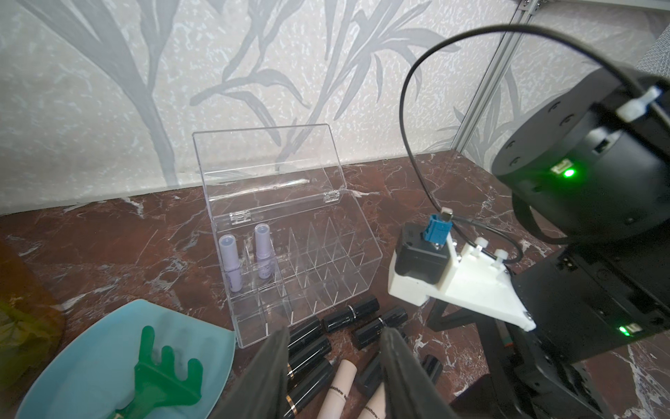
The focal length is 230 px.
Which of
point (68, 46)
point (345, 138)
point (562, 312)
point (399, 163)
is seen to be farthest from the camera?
point (399, 163)

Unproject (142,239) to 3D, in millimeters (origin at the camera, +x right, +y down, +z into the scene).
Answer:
(-271, 41, 333)

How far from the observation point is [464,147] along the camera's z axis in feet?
2.57

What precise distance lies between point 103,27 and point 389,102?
516mm

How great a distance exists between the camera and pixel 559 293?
14.5cm

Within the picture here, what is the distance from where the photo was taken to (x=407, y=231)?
167 millimetres

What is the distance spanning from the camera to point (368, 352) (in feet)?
0.90

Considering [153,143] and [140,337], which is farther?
[153,143]

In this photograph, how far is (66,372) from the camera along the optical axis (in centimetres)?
21.1

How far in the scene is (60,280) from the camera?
0.27m

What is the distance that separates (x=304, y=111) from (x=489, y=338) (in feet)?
1.51

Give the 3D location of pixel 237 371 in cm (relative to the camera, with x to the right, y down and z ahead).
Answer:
(-9.8, 15.5, 23.9)

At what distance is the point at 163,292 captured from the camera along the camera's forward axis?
0.28 m

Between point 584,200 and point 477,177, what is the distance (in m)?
0.59

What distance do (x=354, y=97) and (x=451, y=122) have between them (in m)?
0.38

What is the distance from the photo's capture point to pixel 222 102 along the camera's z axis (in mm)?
410

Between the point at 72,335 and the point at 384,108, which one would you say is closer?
the point at 72,335
